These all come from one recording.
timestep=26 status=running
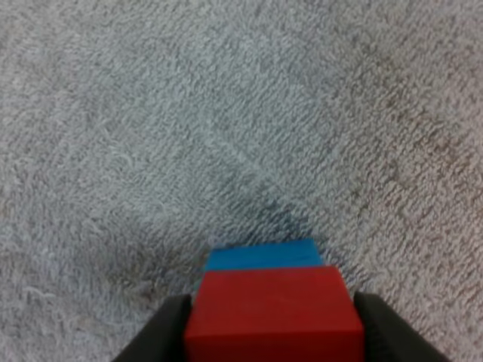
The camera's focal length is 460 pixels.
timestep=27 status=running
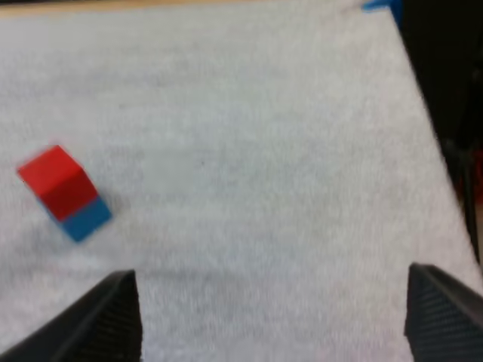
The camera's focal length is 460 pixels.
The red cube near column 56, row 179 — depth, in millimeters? around 368 mm
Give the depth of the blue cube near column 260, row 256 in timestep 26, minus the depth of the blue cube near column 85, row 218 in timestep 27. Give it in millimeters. -241 mm
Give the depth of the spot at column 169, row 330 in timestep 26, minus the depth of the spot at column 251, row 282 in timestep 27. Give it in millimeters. -285 mm
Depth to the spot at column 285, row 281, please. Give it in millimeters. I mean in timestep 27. around 370 mm
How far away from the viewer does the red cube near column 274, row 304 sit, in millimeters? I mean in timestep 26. around 101 mm
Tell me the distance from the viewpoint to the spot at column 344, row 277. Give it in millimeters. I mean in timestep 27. around 368 mm
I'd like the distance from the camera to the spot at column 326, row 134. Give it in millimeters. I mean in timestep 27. around 485 mm
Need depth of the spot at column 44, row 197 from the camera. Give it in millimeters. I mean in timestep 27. around 362 mm
